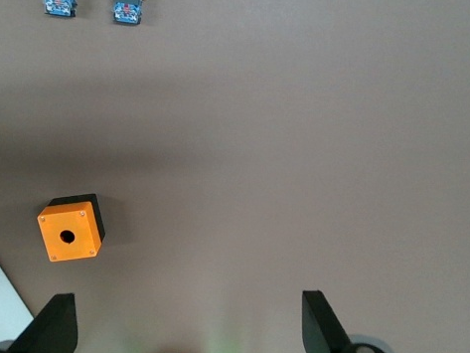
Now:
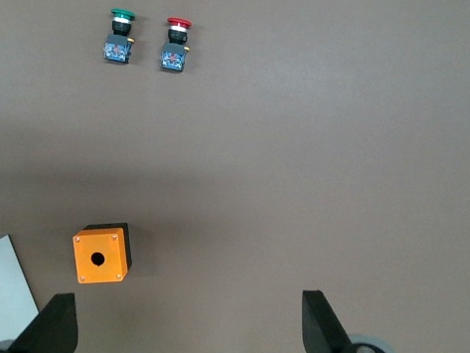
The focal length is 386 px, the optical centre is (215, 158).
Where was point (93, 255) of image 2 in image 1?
[62, 233]
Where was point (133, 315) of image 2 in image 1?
[112, 282]
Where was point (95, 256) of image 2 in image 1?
[65, 234]
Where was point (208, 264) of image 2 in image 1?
[184, 228]
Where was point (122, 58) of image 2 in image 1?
[67, 12]
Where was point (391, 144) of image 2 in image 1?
[371, 95]
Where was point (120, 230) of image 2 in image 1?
[88, 204]
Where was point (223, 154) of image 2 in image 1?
[192, 115]
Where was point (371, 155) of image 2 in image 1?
[350, 107]
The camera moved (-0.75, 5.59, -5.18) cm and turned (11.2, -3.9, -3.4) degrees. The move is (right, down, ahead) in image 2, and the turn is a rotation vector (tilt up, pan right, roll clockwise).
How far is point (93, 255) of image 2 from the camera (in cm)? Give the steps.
Same point in image 1: (62, 233)
Lens distortion: small
Corrected for the turn = (62, 233) rotated by (-11.2, 3.9, 3.4) degrees = (77, 303)
Shift in y = 303 − 255 = 48 px
Pixels from centre = 303 − 158 = 145 px
Depth = (focal length × move down − pixels from centre × move ahead) ÷ shift = (386 × 5.59 − 145 × (-5.18)) ÷ 48 = (2157.74 − (-751.1)) ÷ 48 = 2908.84 ÷ 48 = 60.6 cm
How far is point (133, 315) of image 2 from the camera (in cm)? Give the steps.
Same point in image 1: (112, 282)
Lens distortion: small
Corrected for the turn = (112, 282) rotated by (-11.2, 3.9, 3.4) degrees = (122, 363)
Shift in y = 363 − 315 = 48 px
Pixels from centre = 363 − 158 = 205 px
Depth = (focal length × move down − pixels from centre × move ahead) ÷ shift = (386 × 5.59 − 205 × (-5.18)) ÷ 48 = (2157.74 − (-1061.9)) ÷ 48 = 3219.64 ÷ 48 = 67.1 cm
